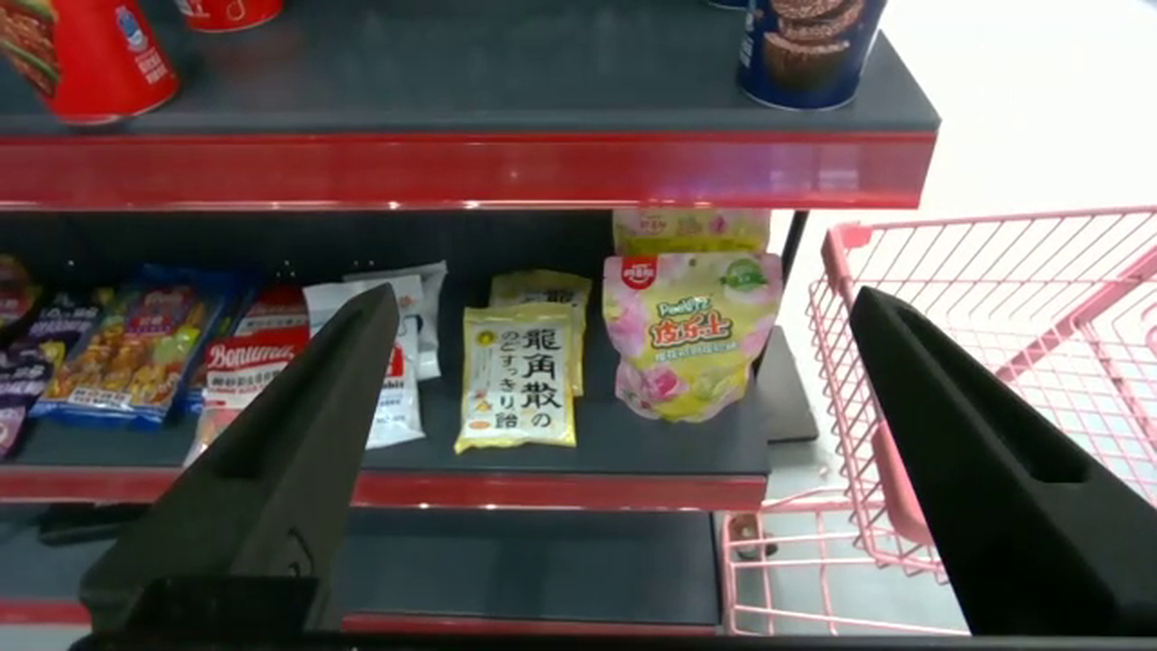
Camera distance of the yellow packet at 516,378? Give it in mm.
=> Approx. 695 millimeters.
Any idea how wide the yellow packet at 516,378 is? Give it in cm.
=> Approx. 12.3 centimeters.
